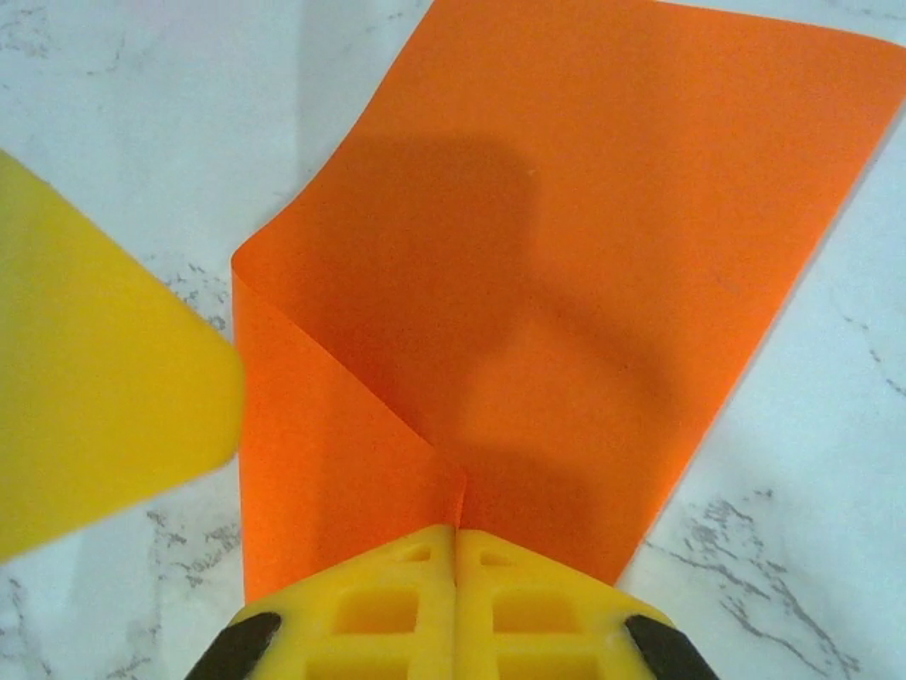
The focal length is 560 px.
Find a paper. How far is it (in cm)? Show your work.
Pixel: (595, 240)
Opposite edges: (235, 305), (795, 280)
Span in pixels = √((795 − 235)² + (305 − 280)²) = 561 px
Physical span ≈ 11.2 cm
Distance = focal length × physical span / span in pixels = 560 × 11.2 / 561 = 11.2 cm
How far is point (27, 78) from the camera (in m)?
0.18
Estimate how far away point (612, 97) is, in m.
0.11
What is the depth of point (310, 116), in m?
0.14
